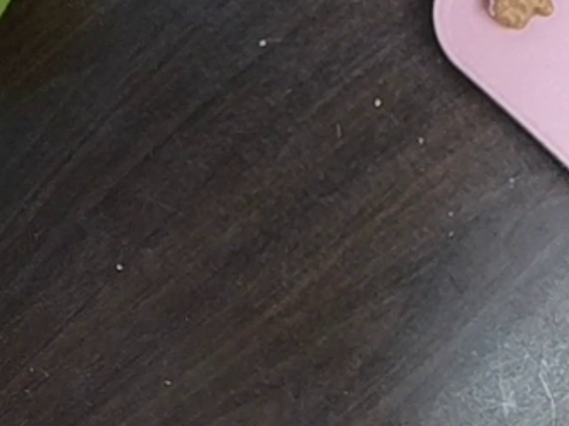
1. Camera-to-point at x=513, y=18 range?
A: 173 millimeters B: 254 millimeters
B
2. Given 100 millimeters, is the point at x=556, y=157 nearer the camera than that?
A: No B: Yes
A
3. Can you tell how far the point at x=325, y=98 is from the camera?
A: 31 millimeters B: 64 millimeters C: 132 millimeters D: 273 millimeters
D
4. is the camera less than 540 millimeters away from the point at x=21, y=291
A: Yes B: No
A
5. What distance is the point at x=435, y=406 from the camera at?
A: 512 millimeters B: 271 millimeters
B
6. how far the point at x=513, y=18 from the point at x=21, y=291
A: 80 millimeters B: 152 millimeters C: 287 millimeters D: 542 millimeters
C
